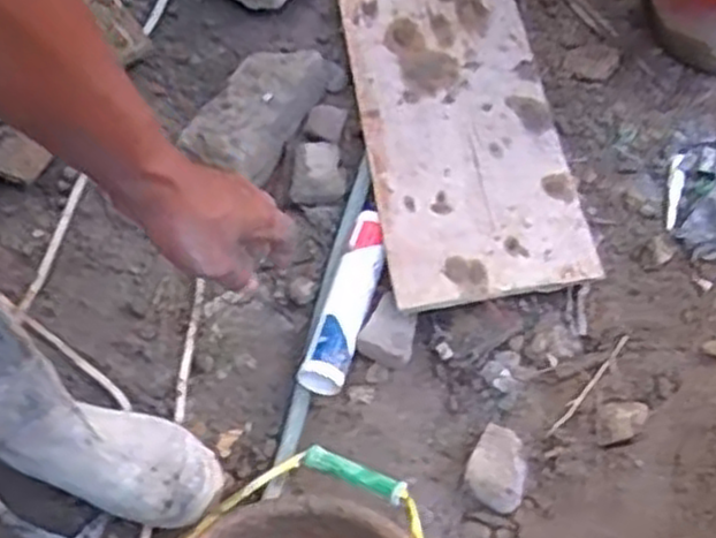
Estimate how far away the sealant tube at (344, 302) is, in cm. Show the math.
Edges: (376, 212), (309, 393)
True size ≈ 21.5 cm
Size in the image = √((376 − 309)² + (393 − 212)²) = 193 px
Focal length ≈ 870 px
Depth = focal length × true size / size in the image = 870 × 21.5 / 193 = 96.9 cm
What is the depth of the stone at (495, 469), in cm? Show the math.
Edges: (495, 423), (496, 514)
True size ≈ 9.2 cm
Size in the image = √((496 − 495)² + (514 − 423)²) = 91 px
Depth = focal length × true size / size in the image = 870 × 9.2 / 91 = 88.0 cm
